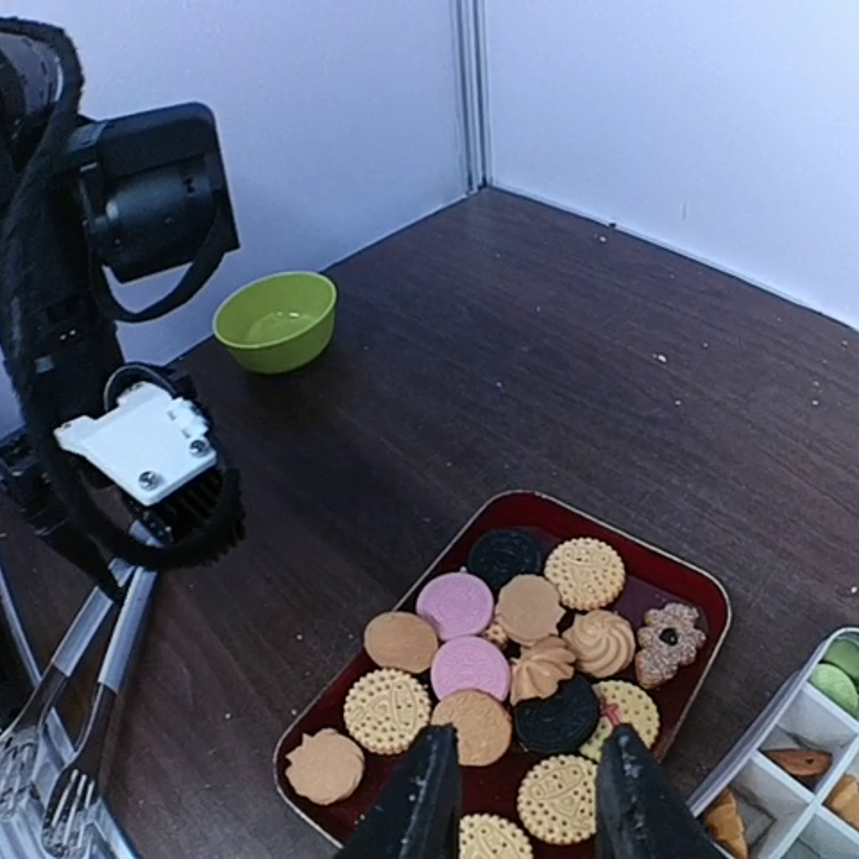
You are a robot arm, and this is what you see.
The forward distance from the fingertips along the approach axis to the red tray at pixel 661,580 is 22.3 cm.
The side offset from the fingertips to the red tray at pixel 661,580 works out to 8.4 cm right.
